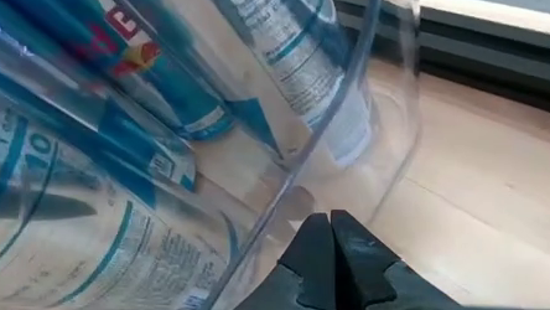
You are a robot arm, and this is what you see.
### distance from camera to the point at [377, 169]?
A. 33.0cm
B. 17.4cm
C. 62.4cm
B. 17.4cm

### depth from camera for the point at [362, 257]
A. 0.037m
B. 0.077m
B. 0.077m

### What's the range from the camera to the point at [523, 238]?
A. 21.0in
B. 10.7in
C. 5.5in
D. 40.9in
C. 5.5in

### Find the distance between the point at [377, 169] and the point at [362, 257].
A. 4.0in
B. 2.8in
A. 4.0in

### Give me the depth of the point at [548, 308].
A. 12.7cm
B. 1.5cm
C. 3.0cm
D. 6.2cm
A. 12.7cm

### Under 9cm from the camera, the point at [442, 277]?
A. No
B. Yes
A. No

